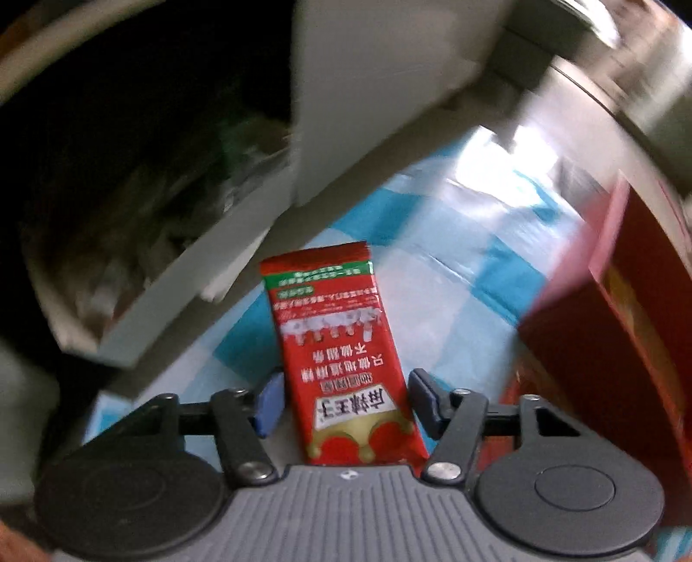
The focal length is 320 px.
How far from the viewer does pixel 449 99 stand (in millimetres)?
654

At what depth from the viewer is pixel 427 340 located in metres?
0.173

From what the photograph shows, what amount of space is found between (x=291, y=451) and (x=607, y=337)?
0.170 metres

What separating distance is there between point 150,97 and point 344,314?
0.209 m

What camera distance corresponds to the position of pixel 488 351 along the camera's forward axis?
17.6 cm

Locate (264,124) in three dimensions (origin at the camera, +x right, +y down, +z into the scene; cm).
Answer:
(-7.4, -15.3, 24.1)

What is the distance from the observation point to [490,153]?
0.844 ft

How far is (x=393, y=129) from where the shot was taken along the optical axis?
44.5 cm

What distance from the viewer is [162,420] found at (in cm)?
7.4

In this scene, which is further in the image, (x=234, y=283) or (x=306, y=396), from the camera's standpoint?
(x=234, y=283)

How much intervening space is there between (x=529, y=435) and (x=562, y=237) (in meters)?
0.230

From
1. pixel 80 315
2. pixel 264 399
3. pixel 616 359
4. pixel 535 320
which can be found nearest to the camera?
pixel 264 399

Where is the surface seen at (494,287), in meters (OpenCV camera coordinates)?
(0.092, -0.009, 0.193)

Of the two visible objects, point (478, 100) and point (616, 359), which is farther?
point (478, 100)

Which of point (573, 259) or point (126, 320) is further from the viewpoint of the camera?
point (126, 320)

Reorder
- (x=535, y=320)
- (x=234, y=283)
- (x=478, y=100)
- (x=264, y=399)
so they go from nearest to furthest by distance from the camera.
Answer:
1. (x=264, y=399)
2. (x=535, y=320)
3. (x=234, y=283)
4. (x=478, y=100)

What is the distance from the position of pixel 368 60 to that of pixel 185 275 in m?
0.264

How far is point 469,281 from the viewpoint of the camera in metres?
0.191

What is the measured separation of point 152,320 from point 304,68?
241 millimetres

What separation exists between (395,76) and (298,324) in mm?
339

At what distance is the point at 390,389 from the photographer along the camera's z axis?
0.441 ft

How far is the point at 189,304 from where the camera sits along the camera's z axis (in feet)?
0.983

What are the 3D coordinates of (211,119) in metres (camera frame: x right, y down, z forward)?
(-0.108, -0.141, 0.205)
